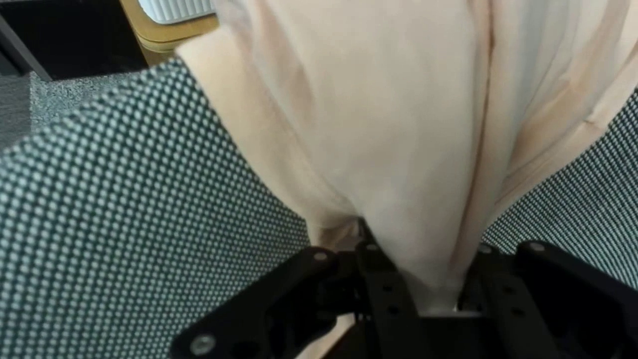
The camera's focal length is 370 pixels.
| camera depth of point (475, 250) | 5 in |
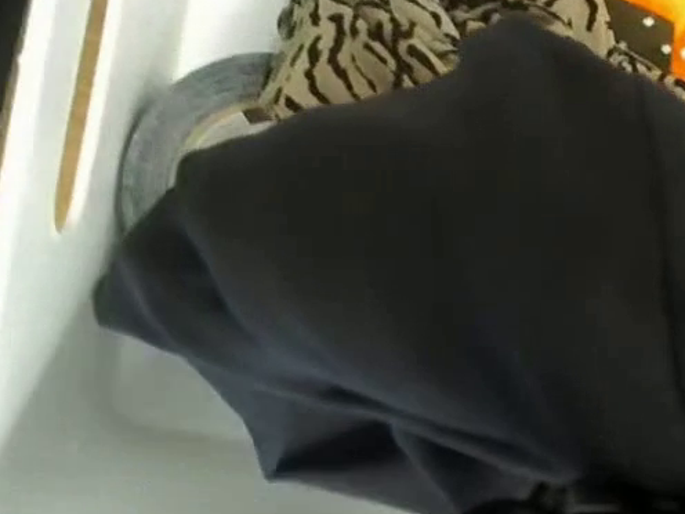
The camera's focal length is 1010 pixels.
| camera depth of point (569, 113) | 6 in |
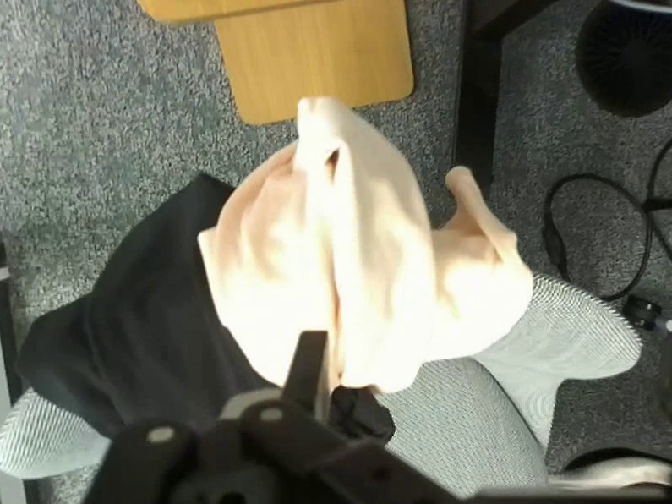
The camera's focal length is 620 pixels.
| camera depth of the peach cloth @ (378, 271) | 12 in |
